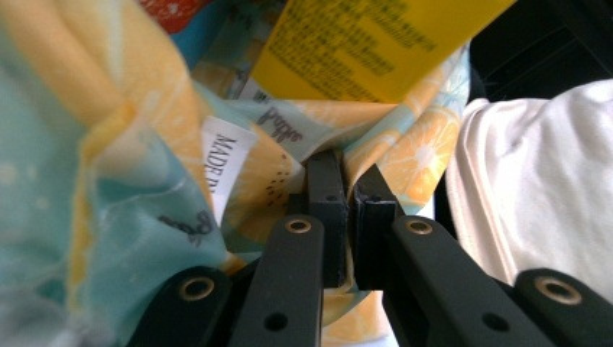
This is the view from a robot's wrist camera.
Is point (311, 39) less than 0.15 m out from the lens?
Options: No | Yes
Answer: Yes
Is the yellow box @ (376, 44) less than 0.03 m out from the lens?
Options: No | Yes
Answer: No
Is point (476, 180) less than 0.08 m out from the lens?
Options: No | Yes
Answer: No
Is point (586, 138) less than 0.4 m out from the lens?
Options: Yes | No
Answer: Yes
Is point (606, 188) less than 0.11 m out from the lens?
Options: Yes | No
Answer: No
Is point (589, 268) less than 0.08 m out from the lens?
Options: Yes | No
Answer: No
